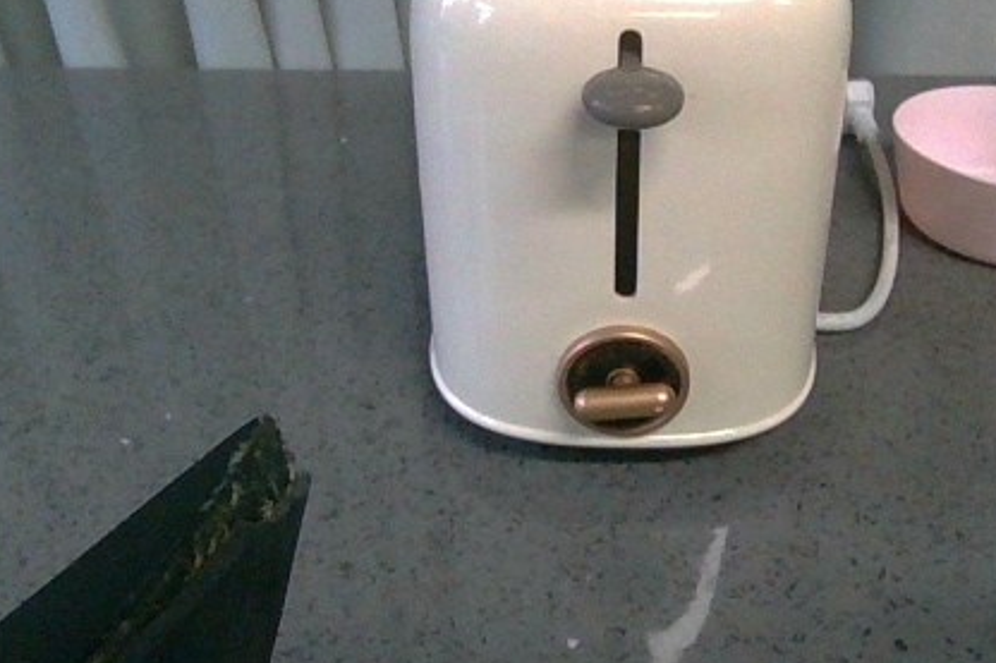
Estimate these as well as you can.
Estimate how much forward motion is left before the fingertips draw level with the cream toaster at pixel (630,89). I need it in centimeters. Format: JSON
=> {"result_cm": 13.4}
